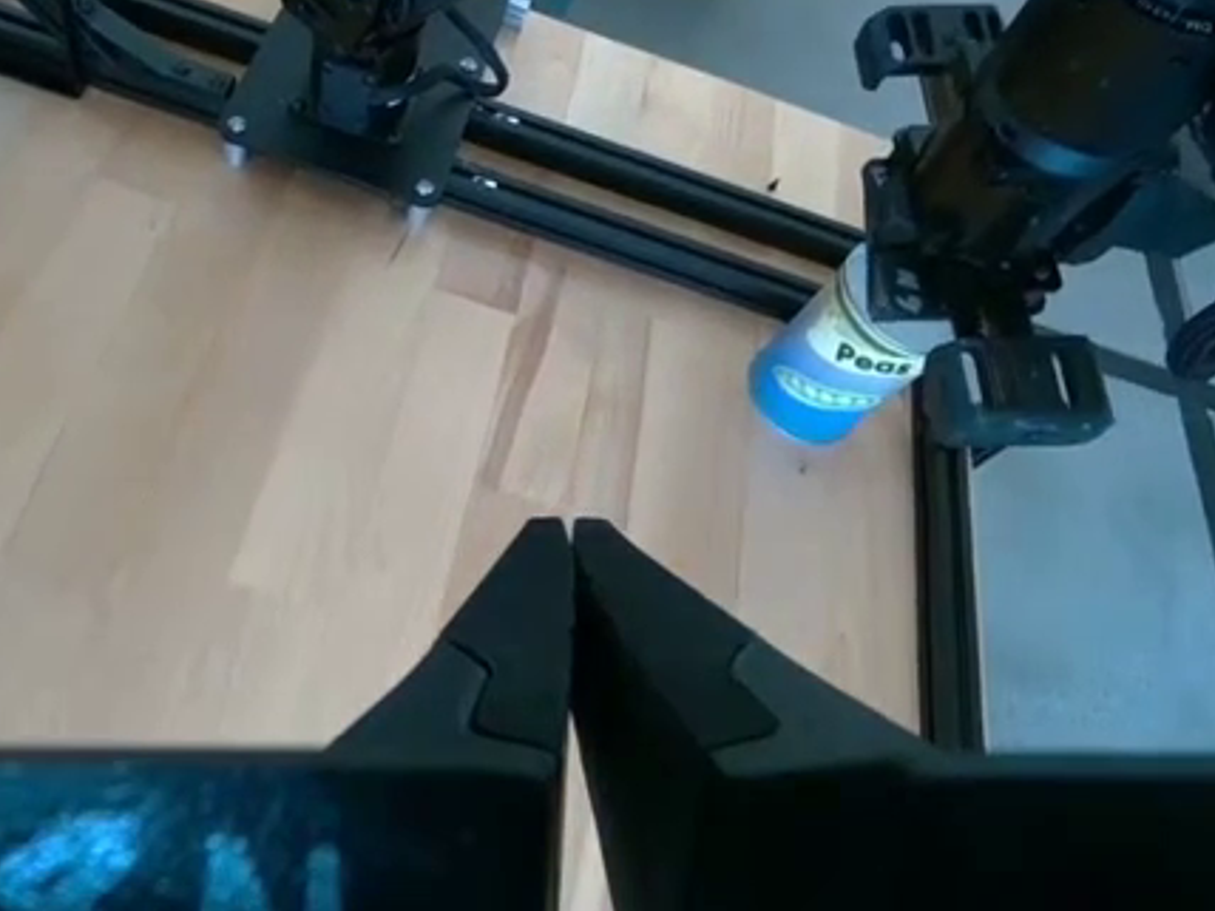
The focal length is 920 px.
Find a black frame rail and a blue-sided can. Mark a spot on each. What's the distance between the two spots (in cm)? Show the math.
Black frame rail: pixel (89, 32), depth ≈ 48.6 cm
Blue-sided can: pixel (833, 361), depth ≈ 44.8 cm
Offset in the image plane ≈ 42.2 cm
Depth offset = 48.6 - 44.8 = 3.8 cm
Straight-line distance = sqrt(offset in the image plane^2 + depth offset^2) = sqrt(42.2^2 + 3.8^2) = 42.4 cm
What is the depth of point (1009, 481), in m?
1.63
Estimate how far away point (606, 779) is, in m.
0.09
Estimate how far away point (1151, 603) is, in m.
1.57
